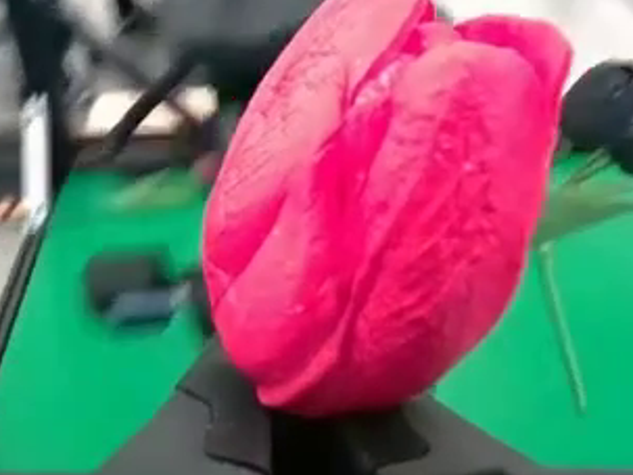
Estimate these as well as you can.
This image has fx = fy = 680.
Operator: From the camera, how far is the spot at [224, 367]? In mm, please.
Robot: 81 millimetres
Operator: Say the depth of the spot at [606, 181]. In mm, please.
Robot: 409 millimetres
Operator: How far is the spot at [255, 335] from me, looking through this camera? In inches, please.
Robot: 3.0 inches
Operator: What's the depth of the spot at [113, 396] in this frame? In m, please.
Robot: 0.584 metres
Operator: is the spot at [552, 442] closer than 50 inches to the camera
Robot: Yes
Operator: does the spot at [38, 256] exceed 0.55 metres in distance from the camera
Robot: Yes
